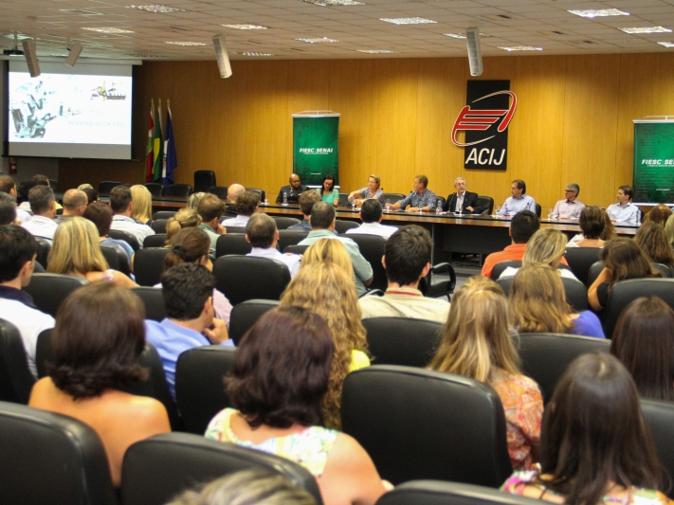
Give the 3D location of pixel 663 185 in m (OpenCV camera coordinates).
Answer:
(5.19, -1.07, 12.34)

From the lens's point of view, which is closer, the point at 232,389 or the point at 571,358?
the point at 232,389

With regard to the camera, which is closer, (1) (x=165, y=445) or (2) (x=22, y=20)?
(1) (x=165, y=445)

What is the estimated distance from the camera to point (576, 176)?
13294 millimetres

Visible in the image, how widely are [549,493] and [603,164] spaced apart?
1231 cm

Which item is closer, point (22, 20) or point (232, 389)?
point (232, 389)

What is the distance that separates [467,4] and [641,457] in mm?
7981

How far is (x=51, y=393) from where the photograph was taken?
2.20m

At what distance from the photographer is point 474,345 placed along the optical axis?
2.48 meters

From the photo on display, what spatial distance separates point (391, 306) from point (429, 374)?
1.44 metres

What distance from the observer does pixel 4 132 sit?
53.1 feet

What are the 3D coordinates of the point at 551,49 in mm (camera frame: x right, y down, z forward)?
(3475, -3290, 12609)

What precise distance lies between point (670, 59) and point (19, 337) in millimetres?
12104

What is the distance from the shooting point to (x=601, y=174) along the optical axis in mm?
13108

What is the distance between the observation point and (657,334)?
222 cm

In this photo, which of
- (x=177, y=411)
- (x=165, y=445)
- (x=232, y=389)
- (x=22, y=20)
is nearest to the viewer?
(x=165, y=445)

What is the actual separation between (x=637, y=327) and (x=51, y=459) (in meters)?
1.60

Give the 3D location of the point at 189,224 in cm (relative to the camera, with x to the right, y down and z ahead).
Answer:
(-107, -21, 566)

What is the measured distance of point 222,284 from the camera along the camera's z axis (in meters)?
4.95

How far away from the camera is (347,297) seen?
287 cm

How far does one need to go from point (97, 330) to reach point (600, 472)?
1345 millimetres

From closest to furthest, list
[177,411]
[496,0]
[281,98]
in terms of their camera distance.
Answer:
[177,411] < [496,0] < [281,98]

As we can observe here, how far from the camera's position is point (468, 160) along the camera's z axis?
14.2 m
